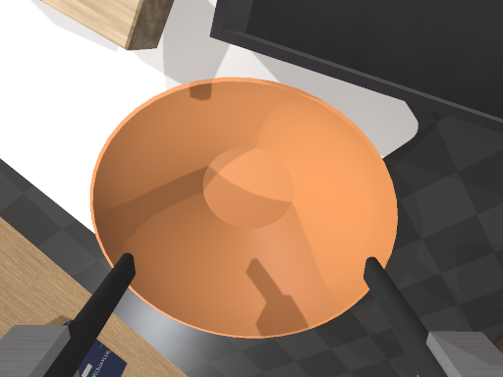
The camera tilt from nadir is 27 degrees.
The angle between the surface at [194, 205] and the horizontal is 42 degrees.
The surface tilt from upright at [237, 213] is 90 degrees.
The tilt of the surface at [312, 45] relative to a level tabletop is 0 degrees.
